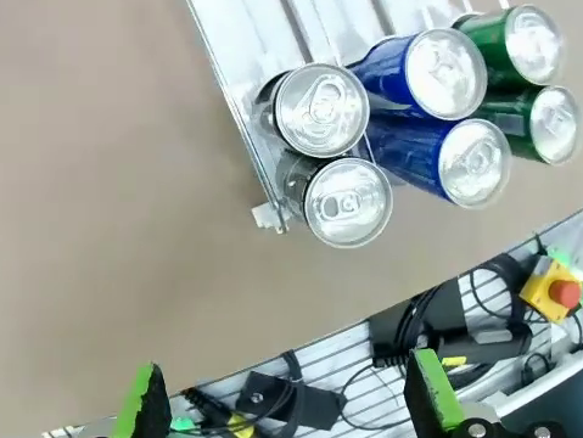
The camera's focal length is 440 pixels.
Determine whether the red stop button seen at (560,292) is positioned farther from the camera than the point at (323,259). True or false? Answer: True.
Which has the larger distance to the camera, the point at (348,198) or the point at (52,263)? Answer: The point at (52,263).
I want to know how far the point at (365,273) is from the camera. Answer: 39.9 cm.
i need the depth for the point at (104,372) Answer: 37.6 cm.
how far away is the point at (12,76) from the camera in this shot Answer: 30.0 cm.
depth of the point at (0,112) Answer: 30.5 cm.
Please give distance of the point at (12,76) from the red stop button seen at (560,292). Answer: 67.3 cm.
